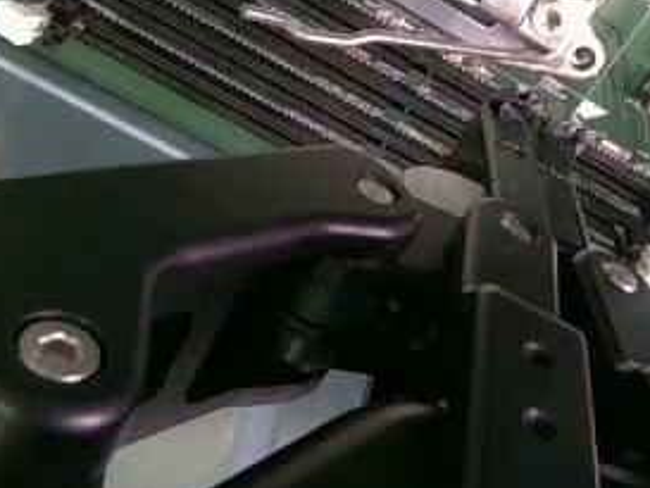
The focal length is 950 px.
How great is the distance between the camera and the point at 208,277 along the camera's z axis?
95 mm

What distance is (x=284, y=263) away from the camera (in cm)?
10.7

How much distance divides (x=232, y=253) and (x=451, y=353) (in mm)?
25

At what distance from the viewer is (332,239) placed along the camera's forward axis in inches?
4.15

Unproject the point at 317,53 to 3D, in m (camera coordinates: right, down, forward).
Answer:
(-0.001, -0.041, 0.206)

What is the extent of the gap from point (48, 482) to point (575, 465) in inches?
1.68

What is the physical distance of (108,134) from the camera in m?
0.213

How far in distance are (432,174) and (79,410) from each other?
0.077m

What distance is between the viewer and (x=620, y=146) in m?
0.211

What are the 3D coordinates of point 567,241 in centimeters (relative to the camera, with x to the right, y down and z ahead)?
(3.4, 0.0, 13.0)

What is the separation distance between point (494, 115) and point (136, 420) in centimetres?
8.6

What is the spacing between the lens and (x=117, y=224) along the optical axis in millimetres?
91

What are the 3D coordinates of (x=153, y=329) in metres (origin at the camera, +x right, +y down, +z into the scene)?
(-0.016, 0.008, 0.093)

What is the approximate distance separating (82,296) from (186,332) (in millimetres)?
19

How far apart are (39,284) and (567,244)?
7.6 cm

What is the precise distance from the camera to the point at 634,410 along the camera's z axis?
0.332 feet

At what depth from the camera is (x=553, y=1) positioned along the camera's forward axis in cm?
19.0

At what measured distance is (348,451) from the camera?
8.4 centimetres
